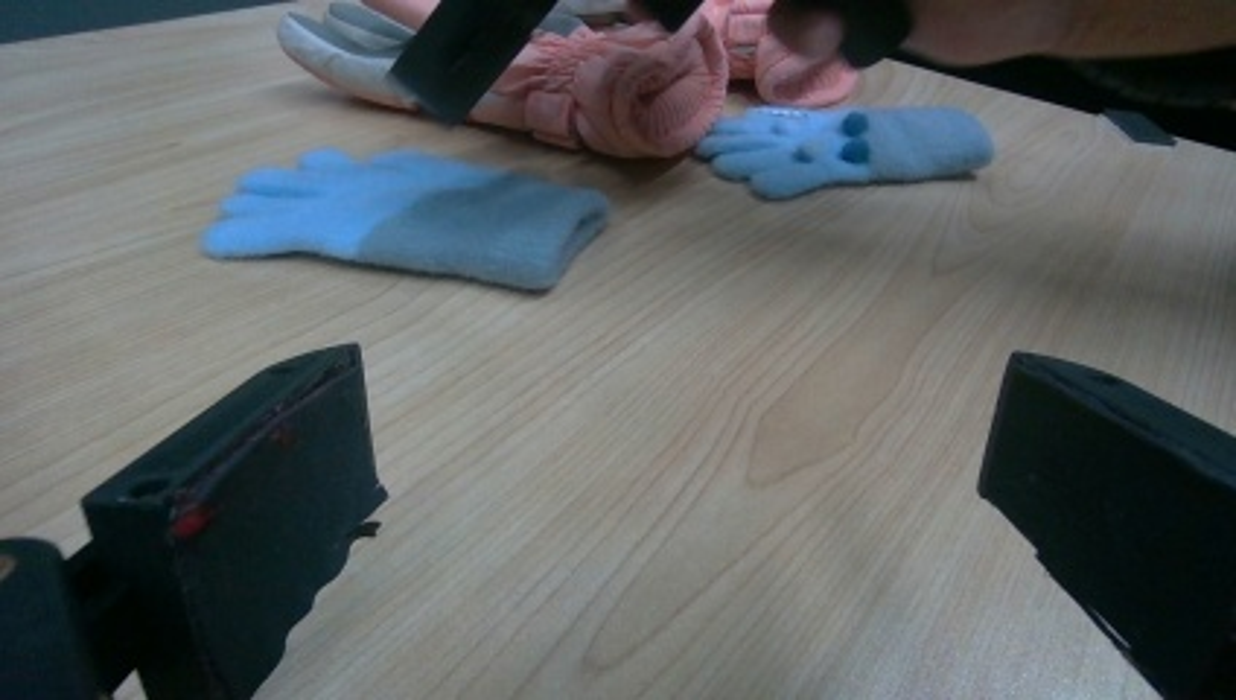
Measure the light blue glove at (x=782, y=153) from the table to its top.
20 millimeters

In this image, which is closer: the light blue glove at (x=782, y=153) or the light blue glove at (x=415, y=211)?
the light blue glove at (x=415, y=211)

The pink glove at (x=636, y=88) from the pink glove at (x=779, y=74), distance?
109 millimeters

